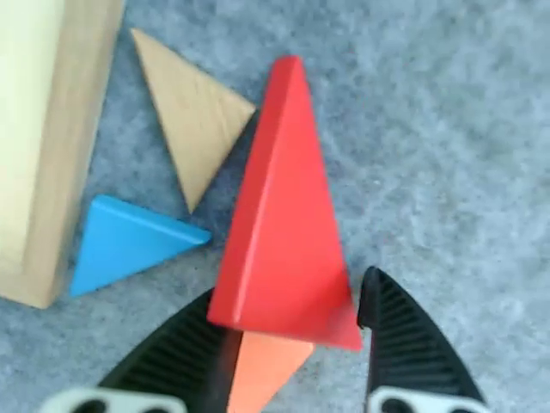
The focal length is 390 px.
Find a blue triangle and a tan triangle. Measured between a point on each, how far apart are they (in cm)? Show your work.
Blue triangle: at (125, 242), depth ~ 11.1 cm
Tan triangle: at (193, 120), depth ~ 9.9 cm
Difference in the image plane ~ 3.9 cm
Depth difference = 11.1 - 9.9 = 1.2 cm
Distance = sqrt(difference in the image plane**2 + depth difference**2) = sqrt(3.9**2 + 1.2**2) = 4.1 cm
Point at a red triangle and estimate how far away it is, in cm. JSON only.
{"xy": [288, 224], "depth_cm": 9.0}
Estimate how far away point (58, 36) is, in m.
0.097
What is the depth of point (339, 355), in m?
0.135
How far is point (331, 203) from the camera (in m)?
0.115
